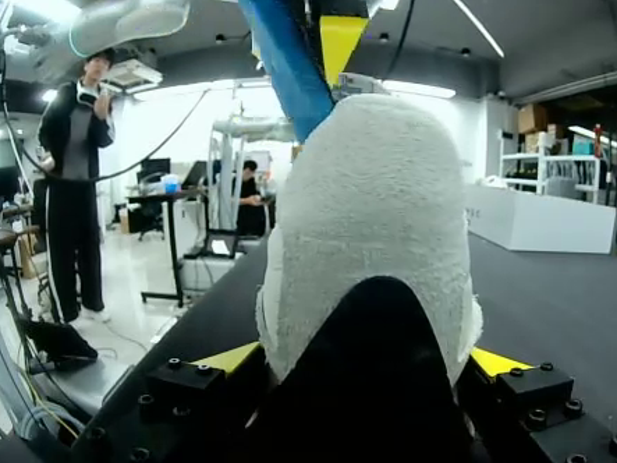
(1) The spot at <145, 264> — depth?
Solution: 2785 mm.
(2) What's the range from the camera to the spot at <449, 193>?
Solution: 75 mm.
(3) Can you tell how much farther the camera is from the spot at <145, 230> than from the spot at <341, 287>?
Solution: 3856 mm.
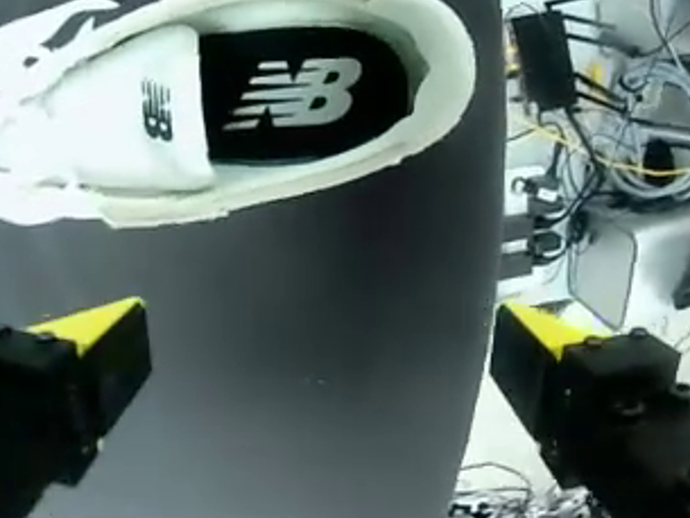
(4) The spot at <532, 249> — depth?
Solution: 966 mm.
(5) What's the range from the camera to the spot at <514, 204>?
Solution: 939 mm.
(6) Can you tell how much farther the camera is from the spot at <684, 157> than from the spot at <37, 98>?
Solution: 671 mm.
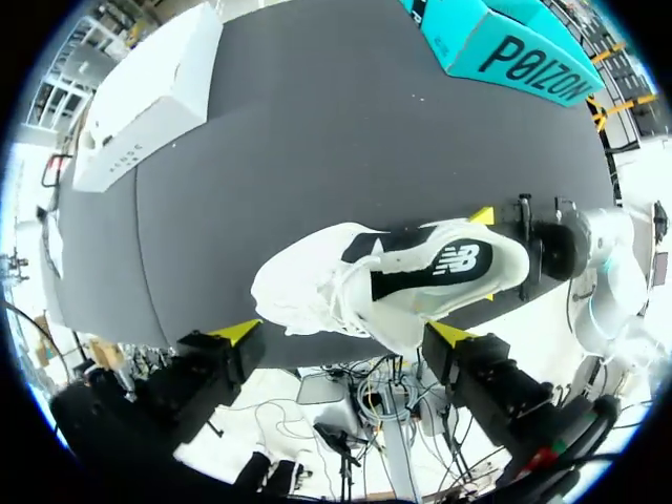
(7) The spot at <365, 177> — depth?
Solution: 263 mm.
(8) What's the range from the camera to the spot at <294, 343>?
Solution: 287 mm.
